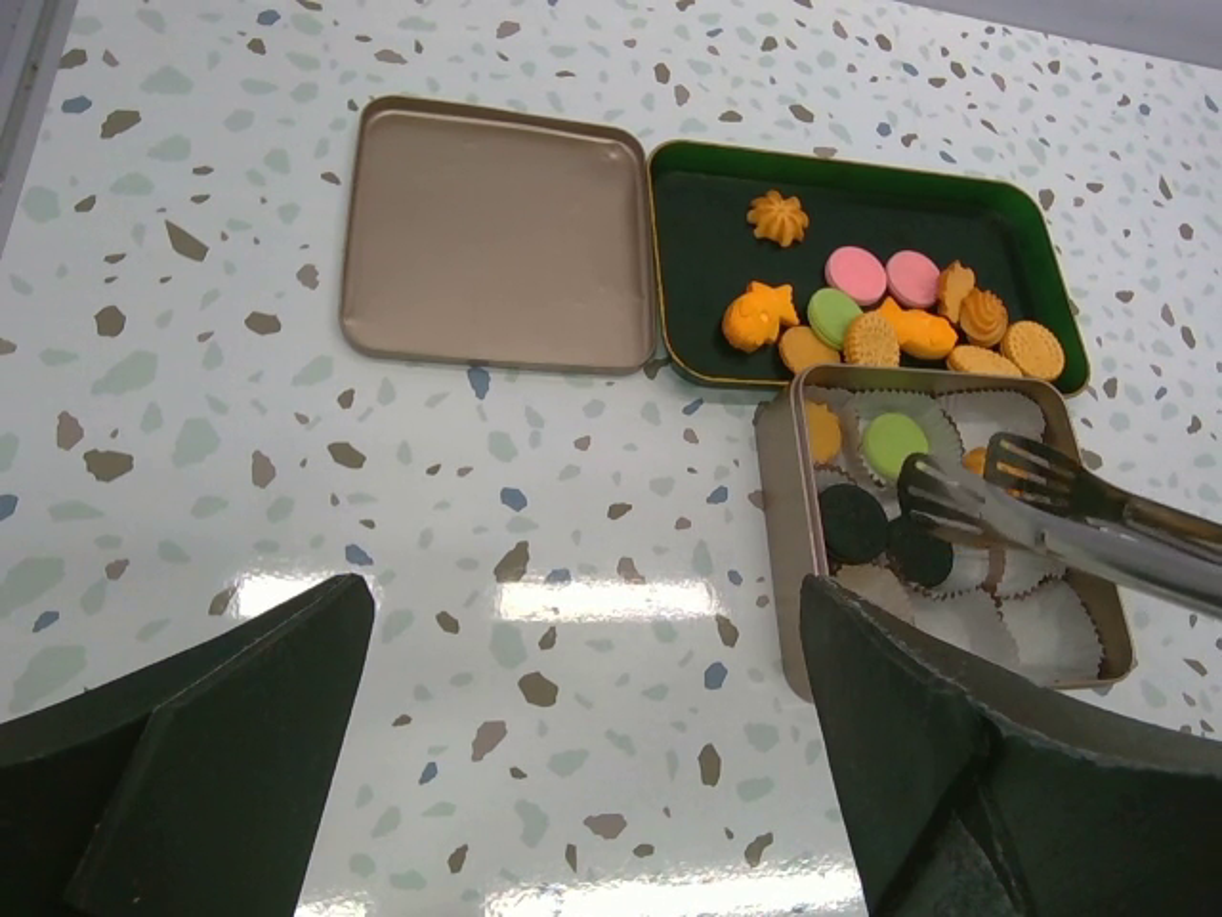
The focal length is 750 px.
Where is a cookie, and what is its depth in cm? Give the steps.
Pixel: (856, 274)
Opposite edges: (829, 256), (884, 290)
Span in pixels = √((884 − 829)² + (290 − 256)²) = 65 px
Actual span ≈ 4.5 cm
Depth = focal length × actual span / span in pixels = 750 × 4.5 / 65 = 51.9 cm
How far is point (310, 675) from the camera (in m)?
0.118
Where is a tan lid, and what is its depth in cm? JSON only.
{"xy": [497, 230], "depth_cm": 46.9}
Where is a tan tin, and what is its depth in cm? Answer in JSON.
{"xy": [776, 488], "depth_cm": 43.2}
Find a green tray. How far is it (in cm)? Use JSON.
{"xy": [697, 213], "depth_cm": 51.0}
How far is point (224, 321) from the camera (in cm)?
40.8
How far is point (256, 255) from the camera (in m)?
0.426
